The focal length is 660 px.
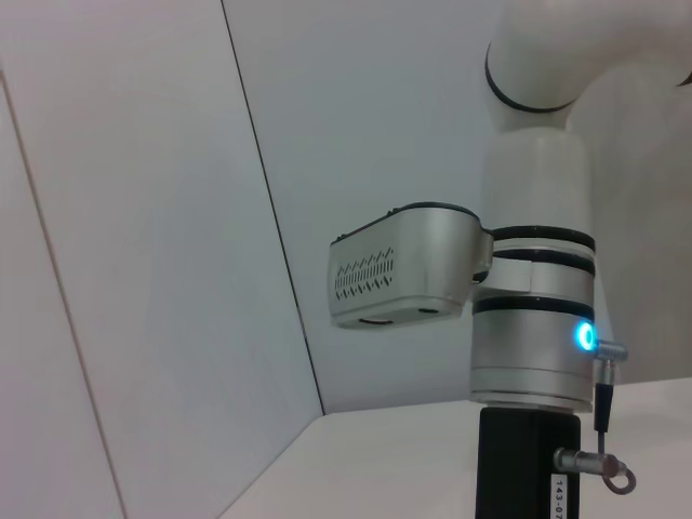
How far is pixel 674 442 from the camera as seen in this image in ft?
2.03

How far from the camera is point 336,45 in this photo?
0.79 m

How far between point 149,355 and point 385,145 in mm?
377

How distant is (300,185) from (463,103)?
0.23 m

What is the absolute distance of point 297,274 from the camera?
0.88 meters

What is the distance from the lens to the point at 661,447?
61.5 cm

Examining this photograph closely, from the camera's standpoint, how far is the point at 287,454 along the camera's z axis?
79.2 cm

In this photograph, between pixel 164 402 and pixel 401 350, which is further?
pixel 401 350

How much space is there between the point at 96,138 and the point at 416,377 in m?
0.50

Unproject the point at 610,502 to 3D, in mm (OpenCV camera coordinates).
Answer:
(223, 197, 547)

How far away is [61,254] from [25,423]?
5.24 inches

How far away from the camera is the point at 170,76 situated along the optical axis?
705 mm

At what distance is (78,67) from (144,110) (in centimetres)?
8.5

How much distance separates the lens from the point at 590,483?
0.58m

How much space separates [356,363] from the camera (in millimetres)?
891

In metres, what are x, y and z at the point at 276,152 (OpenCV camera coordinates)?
(-0.080, -0.141, 0.845)

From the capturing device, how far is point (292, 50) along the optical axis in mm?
805

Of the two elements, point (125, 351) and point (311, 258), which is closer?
point (125, 351)

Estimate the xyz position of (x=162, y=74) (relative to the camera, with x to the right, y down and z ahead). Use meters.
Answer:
(-0.184, -0.197, 0.694)

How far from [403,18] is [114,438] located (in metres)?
0.54
